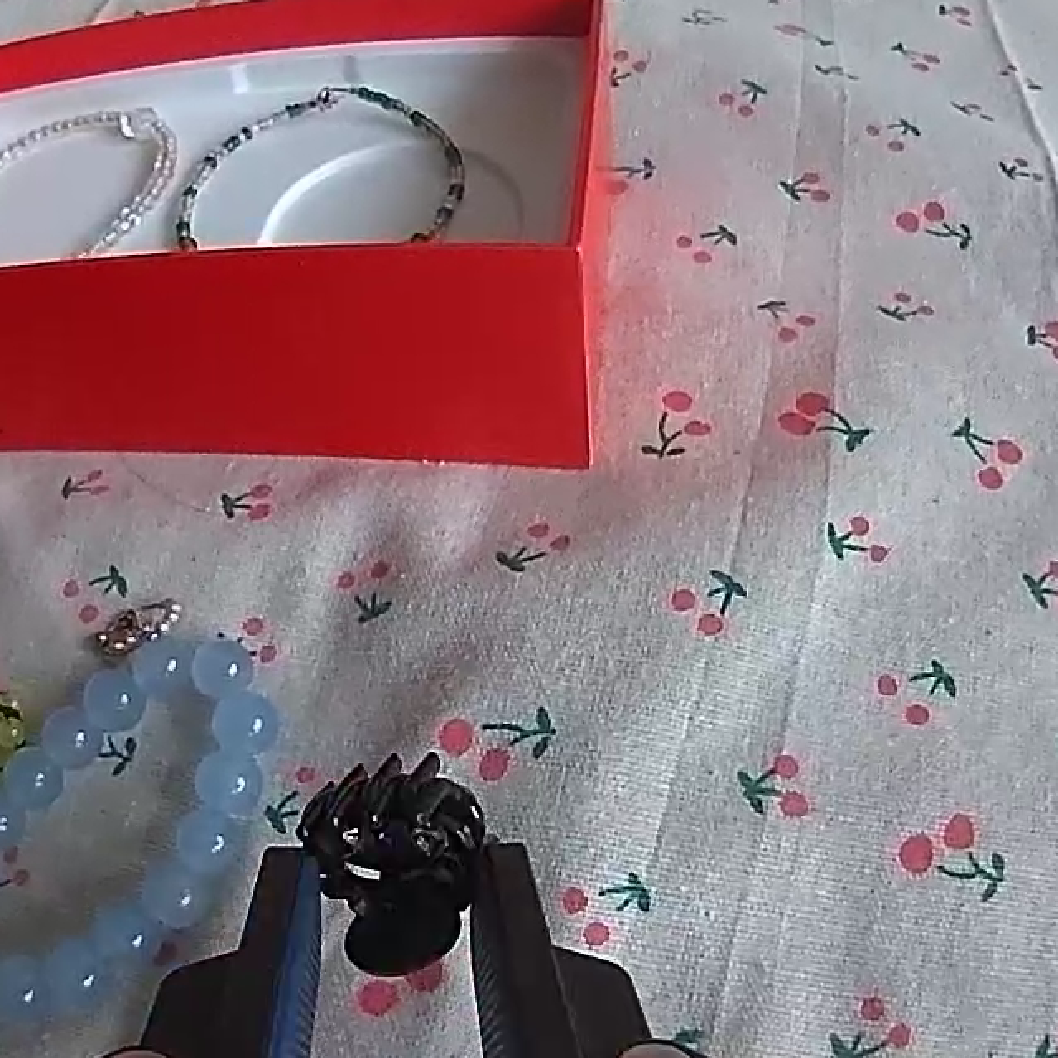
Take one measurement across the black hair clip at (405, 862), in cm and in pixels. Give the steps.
Real size ~ 2.5 cm
Opposite edges: (369, 773), (443, 954)
Apparent size = sqrt((443 - 369)**2 + (954 - 773)**2) = 196 px
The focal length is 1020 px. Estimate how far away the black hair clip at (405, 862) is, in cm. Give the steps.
Depth = focal length * real size / apparent size = 1020 * 2.5 / 196 = 13.0 cm
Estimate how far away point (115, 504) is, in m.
0.21
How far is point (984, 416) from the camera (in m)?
0.18
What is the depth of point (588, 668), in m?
0.17
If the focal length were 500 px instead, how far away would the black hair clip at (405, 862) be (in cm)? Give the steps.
Depth = focal length * real size / apparent size = 500 * 2.5 / 196 = 6.4 cm
